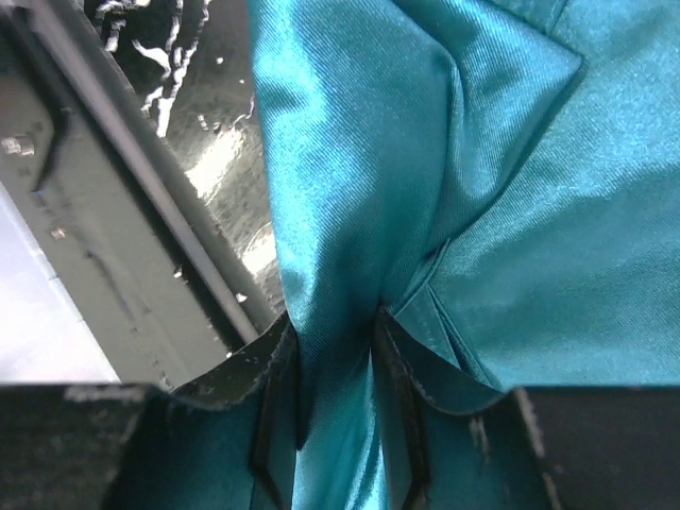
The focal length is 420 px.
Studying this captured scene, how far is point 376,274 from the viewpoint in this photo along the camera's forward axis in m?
0.119

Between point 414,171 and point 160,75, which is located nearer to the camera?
point 414,171

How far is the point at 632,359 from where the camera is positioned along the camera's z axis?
11.6 cm

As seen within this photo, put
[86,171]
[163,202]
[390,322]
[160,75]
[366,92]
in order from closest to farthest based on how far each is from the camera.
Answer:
[366,92] → [390,322] → [160,75] → [163,202] → [86,171]

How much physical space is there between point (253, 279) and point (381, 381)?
0.313 ft

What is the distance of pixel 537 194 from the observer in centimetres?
11.5

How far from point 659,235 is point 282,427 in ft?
0.340

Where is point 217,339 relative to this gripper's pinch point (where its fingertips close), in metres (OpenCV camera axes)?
(-0.063, 0.021, 0.062)

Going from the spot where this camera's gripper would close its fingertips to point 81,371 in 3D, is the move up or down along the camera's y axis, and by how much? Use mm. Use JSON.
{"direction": "down", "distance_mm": 65}

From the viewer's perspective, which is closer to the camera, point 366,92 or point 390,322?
point 366,92

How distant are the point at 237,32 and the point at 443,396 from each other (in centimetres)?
14.7

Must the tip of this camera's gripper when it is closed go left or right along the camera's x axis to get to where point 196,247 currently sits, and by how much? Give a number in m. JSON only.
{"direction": "left", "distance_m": 0.072}

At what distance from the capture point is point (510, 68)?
0.106 m

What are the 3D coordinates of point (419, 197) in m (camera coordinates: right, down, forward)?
(0.021, -0.018, 0.117)

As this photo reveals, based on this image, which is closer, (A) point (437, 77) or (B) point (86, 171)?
(A) point (437, 77)

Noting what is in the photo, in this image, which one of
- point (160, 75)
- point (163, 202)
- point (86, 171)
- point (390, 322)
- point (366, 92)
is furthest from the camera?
point (86, 171)

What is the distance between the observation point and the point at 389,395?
92 mm

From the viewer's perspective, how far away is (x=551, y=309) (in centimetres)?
12.2

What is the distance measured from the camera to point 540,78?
10.4cm

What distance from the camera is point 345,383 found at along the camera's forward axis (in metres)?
0.125

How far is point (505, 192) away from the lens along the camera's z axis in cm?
11.9

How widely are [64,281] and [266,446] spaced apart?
0.276m

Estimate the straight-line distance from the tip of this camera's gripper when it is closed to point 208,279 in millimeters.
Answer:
93

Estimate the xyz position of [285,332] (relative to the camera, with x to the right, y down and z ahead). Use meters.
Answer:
(-0.016, 0.019, 0.112)

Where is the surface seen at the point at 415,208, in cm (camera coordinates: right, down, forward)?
(2.0, -1.4, 11.9)

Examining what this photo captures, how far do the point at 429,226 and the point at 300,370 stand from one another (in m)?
0.056

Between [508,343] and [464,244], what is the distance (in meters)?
0.035
